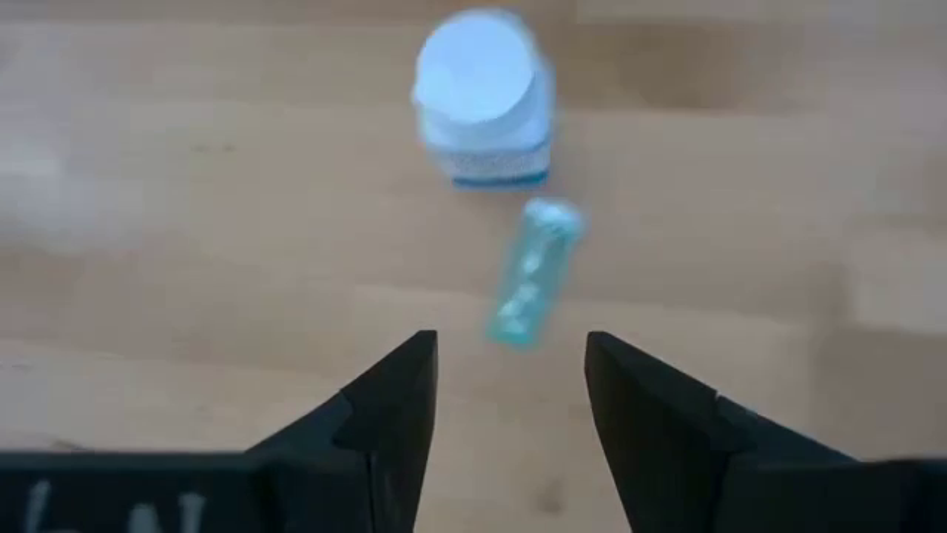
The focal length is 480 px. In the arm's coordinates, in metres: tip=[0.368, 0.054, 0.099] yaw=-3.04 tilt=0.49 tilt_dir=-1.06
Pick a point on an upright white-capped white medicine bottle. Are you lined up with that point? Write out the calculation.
Upright white-capped white medicine bottle: pixel (484, 101)
Going straight down, the gripper lands at: (545, 323)
Gap right in the image ≈ -0.013 m
Gap up in the image ≈ 0.070 m
Image right, in the arm's axes = (cos(yaw), sin(yaw)) = (cos(-3.04), sin(-3.04)) = (-0.995, -0.101)
Image up, in the arm's axes = (-sin(yaw), cos(yaw)) = (0.101, -0.995)
Move = gap right * image right + gap up * image up = -0.013 * (-0.995, -0.101) + 0.070 * (0.101, -0.995) = (0.020, -0.068) m
Target = tip + move = (0.368, 0.054) + (0.020, -0.068) = (0.388, -0.014) m
Distance to move = sqrt(0.020^2 + (-0.068)^2) = 0.071 m
Lined up (within 0.02 m)? 0.071 >= 0.02, so no
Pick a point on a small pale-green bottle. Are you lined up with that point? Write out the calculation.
Small pale-green bottle: pixel (528, 277)
Going straight down, the gripper lands at: (545, 323)
Gap right in the image ≈ -0.007 m
Gap up in the image ≈ 0.021 m
Image right, in the arm's axes = (cos(yaw), sin(yaw)) = (cos(-3.04), sin(-3.04)) = (-0.995, -0.101)
Image up, in the arm's axes = (-sin(yaw), cos(yaw)) = (0.101, -0.995)
Move = gap right * image right + gap up * image up = -0.007 * (-0.995, -0.101) + 0.021 * (0.101, -0.995) = (0.009, -0.020) m
Target = tip + move = (0.368, 0.054) + (0.009, -0.020) = (0.377, 0.034) m
Distance to move = sqrt(0.009^2 + (-0.020)^2) = 0.022 m
Lined up (within 0.02 m)? 0.022 >= 0.02, so no
